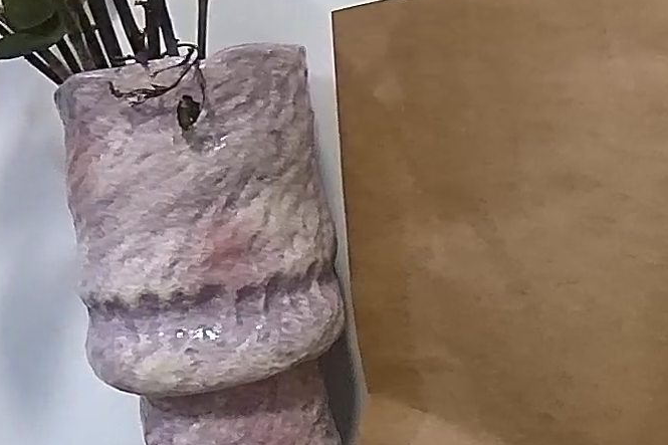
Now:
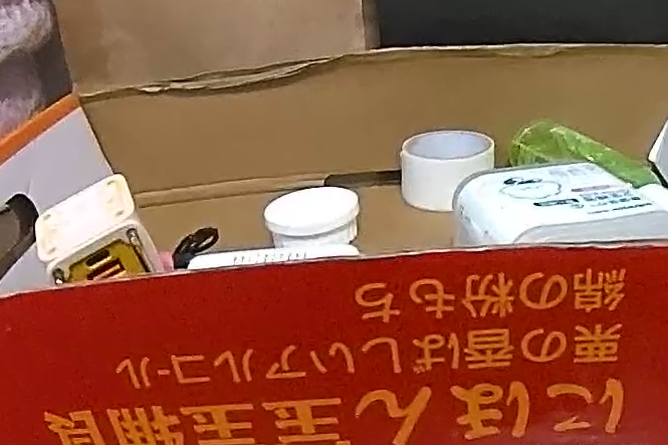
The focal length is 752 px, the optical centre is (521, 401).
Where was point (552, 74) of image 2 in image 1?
out of view
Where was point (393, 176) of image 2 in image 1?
out of view
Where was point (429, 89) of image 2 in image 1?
out of view
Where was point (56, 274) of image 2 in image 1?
out of view
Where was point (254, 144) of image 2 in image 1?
out of view
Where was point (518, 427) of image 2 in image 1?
out of view
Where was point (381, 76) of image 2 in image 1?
out of view
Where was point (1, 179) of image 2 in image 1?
out of view
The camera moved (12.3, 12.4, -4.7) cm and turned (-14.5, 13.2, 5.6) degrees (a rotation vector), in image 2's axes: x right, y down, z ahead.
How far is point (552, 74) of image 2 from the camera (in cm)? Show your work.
Same point in image 1: out of view, so can't triangulate
Estimated depth ≈ 35.0 cm
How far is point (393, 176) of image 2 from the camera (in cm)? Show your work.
Same point in image 1: out of view, so can't triangulate
Estimated depth ≈ 37.3 cm
